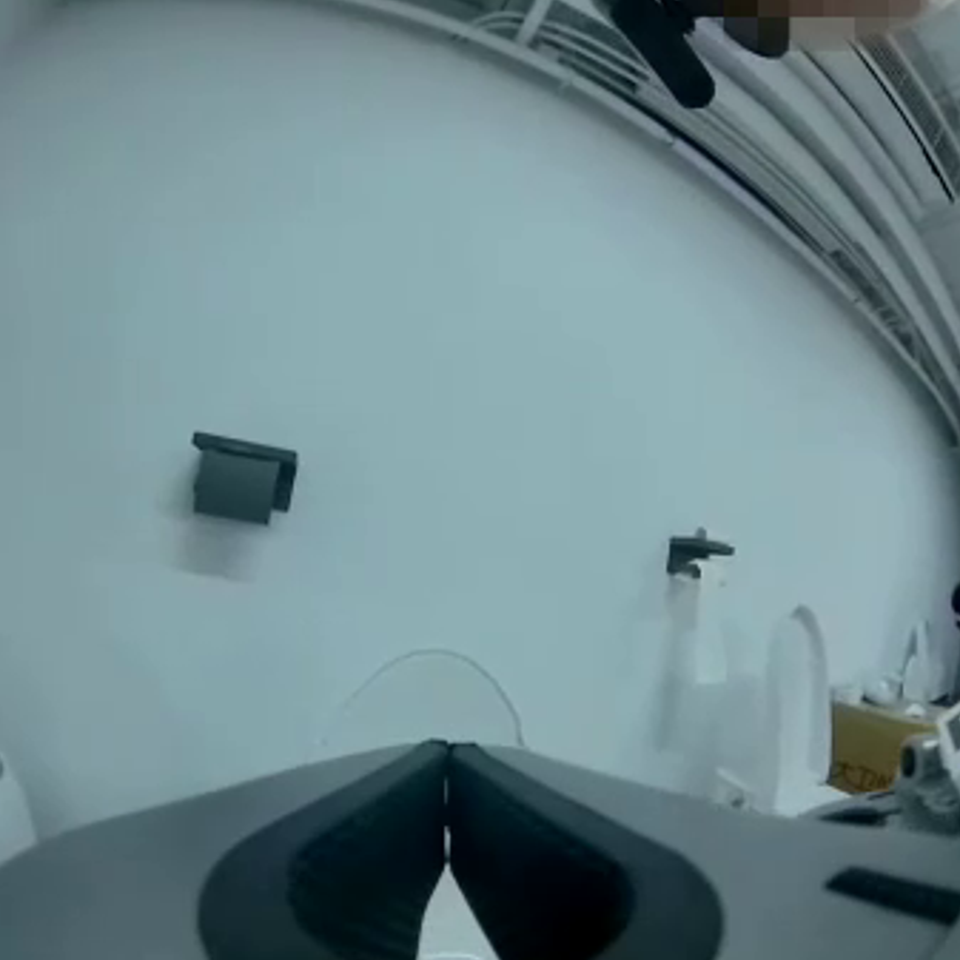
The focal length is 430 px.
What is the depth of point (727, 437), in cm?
116.5
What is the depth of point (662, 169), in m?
1.12
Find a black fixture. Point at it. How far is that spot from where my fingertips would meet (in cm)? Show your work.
Where the fingertips would meet: at (464, 737), depth ≈ 11.0 cm
Black fixture: at (246, 482), depth ≈ 67.2 cm
Forward = object depth - fingertip depth = 67.2 - 11.0 = 56.2 cm
Right of the fingertips ≈ -31.8 cm
Down from the fingertips ≈ -14.7 cm
Distance = √(forward² + right² + down²) = √(56.2² + (-31.8)² + (-14.7)²) = 66.2 cm
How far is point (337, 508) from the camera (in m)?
0.82
